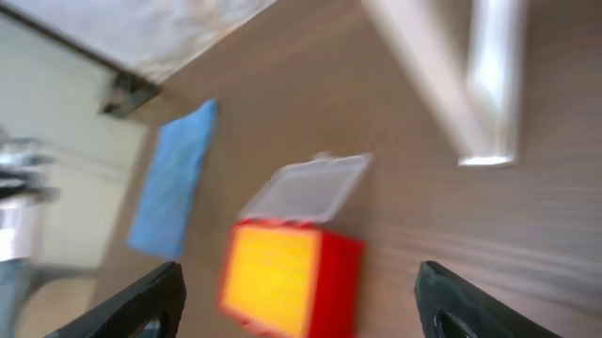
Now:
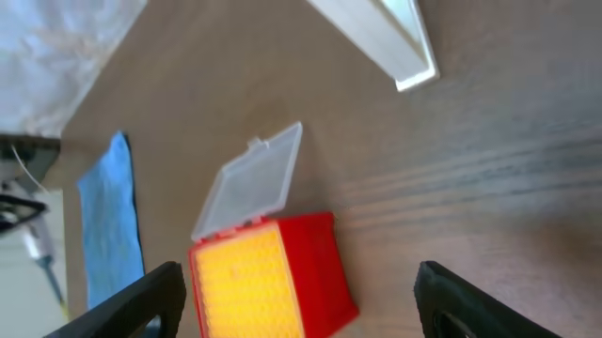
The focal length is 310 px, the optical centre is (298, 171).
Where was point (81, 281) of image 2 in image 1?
[132, 209]
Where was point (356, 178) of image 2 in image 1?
[399, 224]
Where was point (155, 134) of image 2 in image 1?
[240, 114]
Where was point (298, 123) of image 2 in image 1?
[366, 155]
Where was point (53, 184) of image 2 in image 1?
[140, 119]
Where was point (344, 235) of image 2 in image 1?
[369, 267]
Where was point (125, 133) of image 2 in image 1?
[218, 102]
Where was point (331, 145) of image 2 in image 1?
[388, 186]
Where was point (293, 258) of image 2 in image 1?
[318, 268]
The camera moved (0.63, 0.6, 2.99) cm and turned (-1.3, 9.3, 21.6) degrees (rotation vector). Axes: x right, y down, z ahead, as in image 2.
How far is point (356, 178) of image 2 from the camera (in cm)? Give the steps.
Same point in image 1: (399, 224)
Lens distortion: small
Without the rotation = (399, 224) rotated by (1.3, -9.3, -21.6) degrees = (357, 185)
Disparity in y = 185 - 178 = 7 px, too small to triangulate
Estimated depth ≈ 23.2 cm
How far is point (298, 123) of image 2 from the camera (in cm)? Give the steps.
Same point in image 1: (366, 155)
Lens distortion: small
Without the rotation = (366, 155) rotated by (1.3, -9.3, -21.6) degrees = (304, 134)
Disparity in y = 134 - 123 = 11 px
Pixels from centre = 134 - 171 = -37 px
Depth = (focal length * move down - pixels from centre * move ahead) / disparity = (310 * 0.6 - (-37) * 2.99) / 11 = (186 - (-110.63)) / 11 = 296.63 / 11 = 27.0 cm
